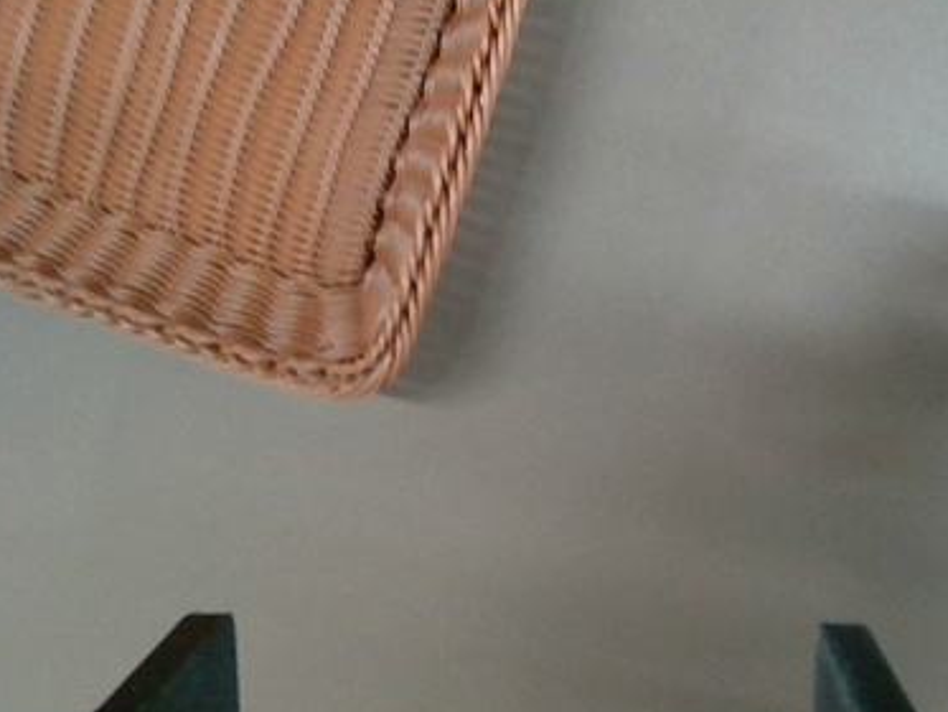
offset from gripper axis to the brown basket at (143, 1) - 19.8 cm left, then 17.6 cm up
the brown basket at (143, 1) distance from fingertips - 40.5 cm
